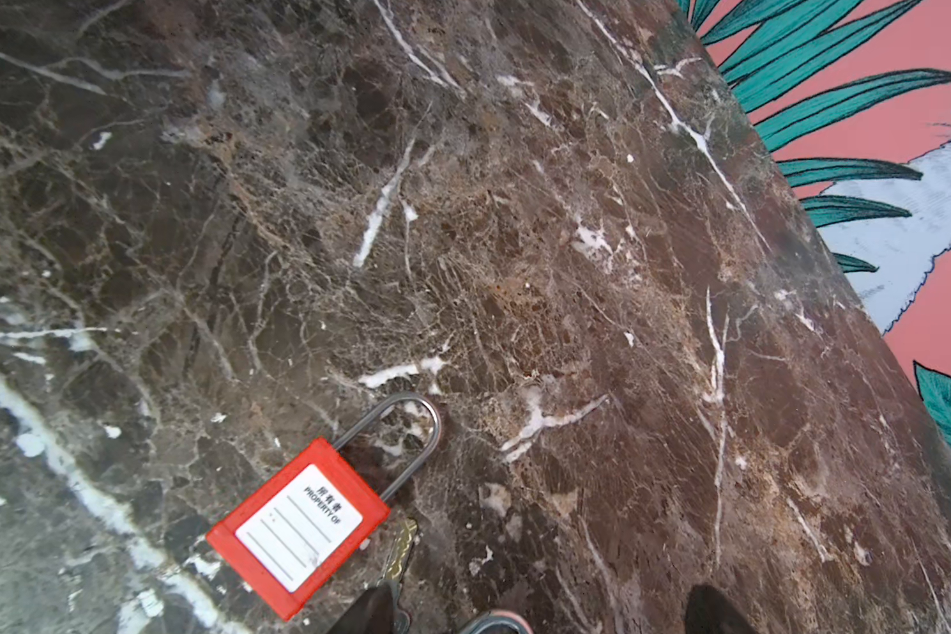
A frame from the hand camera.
**Question:** If the camera had to face away from the white label at (x=309, y=518), which way would it rotate, left or right?
**Answer:** right

**Question:** If the gripper slid straight sideways into the white label at (x=309, y=518), which side of the white label at (x=309, y=518), as the camera sees it, would not take the hit, left or right?
**Answer:** left

